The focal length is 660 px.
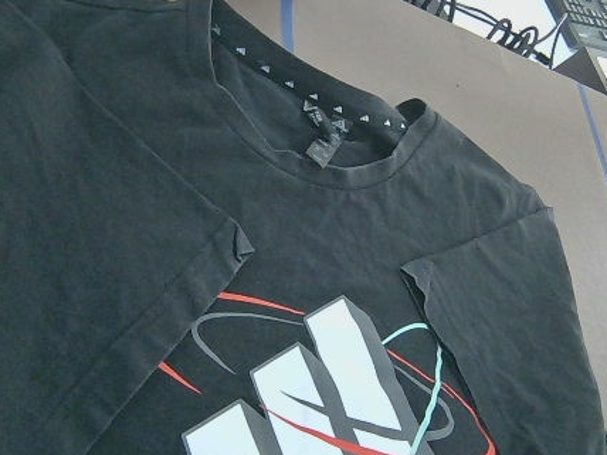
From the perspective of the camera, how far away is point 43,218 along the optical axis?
32.3 cm

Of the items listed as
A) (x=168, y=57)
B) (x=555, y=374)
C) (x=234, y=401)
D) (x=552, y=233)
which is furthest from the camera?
(x=552, y=233)

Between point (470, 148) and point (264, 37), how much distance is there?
0.198 m

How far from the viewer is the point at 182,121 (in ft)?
1.310

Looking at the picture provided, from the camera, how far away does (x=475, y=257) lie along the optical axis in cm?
49.7

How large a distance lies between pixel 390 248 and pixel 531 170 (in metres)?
0.228

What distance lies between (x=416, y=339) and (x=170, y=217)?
181 millimetres

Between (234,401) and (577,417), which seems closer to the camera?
(234,401)

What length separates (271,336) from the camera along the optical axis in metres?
0.373

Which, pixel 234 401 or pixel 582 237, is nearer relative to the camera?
pixel 234 401

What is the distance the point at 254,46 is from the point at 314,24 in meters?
0.083

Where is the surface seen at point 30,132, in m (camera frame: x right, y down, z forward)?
(-0.136, -0.048, 0.334)

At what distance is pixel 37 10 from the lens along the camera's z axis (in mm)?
372

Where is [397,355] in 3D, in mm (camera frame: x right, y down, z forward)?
(60, 81, 419)

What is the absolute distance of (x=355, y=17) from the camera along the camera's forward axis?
552 millimetres

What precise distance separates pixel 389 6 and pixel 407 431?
14.72 inches

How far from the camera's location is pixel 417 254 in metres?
0.468

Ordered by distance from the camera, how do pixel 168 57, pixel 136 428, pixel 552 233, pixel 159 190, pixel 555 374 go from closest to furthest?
pixel 136 428, pixel 159 190, pixel 168 57, pixel 555 374, pixel 552 233

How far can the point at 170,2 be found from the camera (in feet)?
1.399

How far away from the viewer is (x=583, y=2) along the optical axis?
1098 millimetres

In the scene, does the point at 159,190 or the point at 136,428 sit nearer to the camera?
the point at 136,428

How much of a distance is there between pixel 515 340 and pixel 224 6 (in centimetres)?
31.4

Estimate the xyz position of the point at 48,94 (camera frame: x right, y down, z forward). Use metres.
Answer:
(-0.134, -0.070, 0.352)
